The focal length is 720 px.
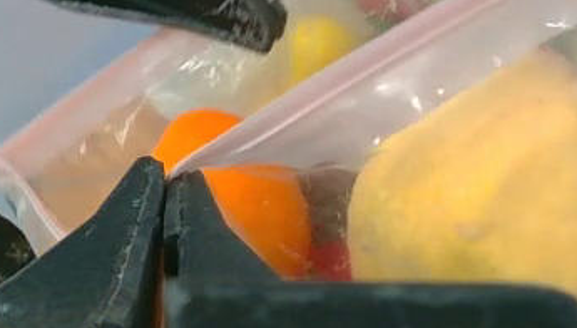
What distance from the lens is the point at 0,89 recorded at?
82.1 centimetres

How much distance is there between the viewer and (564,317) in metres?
0.04

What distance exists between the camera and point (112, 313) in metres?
0.07

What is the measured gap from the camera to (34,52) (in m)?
0.83

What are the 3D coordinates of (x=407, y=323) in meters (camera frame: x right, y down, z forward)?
(0.005, 0.007, 0.035)

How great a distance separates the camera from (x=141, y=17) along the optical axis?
0.751 feet

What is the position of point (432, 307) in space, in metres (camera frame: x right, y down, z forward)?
(0.007, 0.007, 0.035)

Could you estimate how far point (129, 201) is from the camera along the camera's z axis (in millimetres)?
116

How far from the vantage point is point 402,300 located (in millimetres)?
36

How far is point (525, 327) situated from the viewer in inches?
1.43

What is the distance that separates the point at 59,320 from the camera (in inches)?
2.79

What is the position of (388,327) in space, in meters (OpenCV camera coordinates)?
(0.004, 0.007, 0.035)
